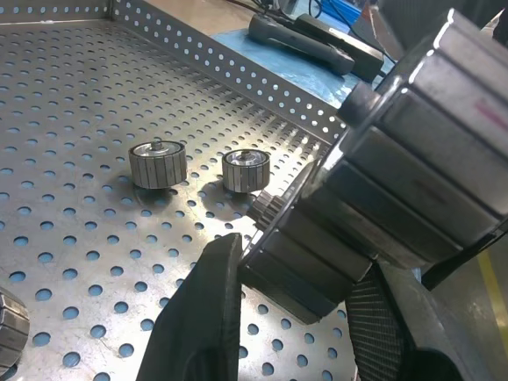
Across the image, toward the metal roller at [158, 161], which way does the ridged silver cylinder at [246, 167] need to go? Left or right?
Left
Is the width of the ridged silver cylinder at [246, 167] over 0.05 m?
Nope
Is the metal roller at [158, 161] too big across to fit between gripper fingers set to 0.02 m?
Yep
